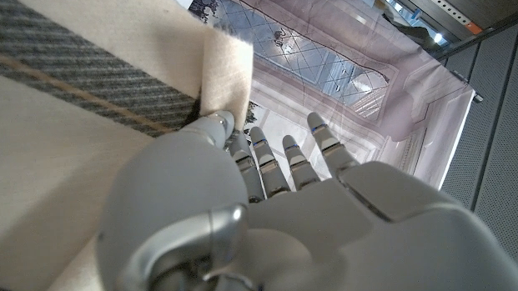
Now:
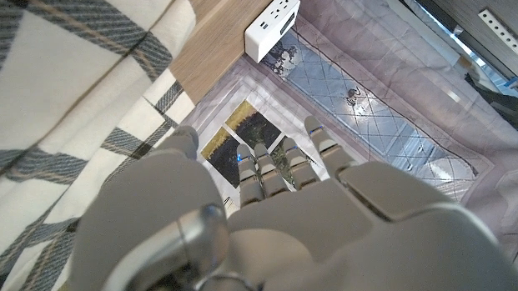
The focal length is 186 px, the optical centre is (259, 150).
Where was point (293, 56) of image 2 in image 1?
[215, 10]
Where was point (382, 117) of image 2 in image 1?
[308, 51]
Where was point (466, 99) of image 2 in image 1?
[371, 20]
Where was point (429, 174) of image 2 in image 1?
[354, 90]
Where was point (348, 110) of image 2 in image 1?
[277, 51]
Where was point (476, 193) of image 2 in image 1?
[391, 97]
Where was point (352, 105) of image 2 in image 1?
[280, 46]
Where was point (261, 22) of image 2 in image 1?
out of view
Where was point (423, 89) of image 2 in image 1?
[336, 18]
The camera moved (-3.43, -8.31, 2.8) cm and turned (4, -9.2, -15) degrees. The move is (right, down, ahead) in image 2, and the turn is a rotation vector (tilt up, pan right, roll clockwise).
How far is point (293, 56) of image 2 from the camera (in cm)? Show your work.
In image 1: (215, 10)
Lens distortion: small, but non-square pixels can throw off triangulation
Depth ~ 48.0 cm
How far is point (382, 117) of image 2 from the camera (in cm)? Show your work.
In image 1: (308, 51)
Lens distortion: small, but non-square pixels can throw off triangulation
Depth ~ 44.2 cm
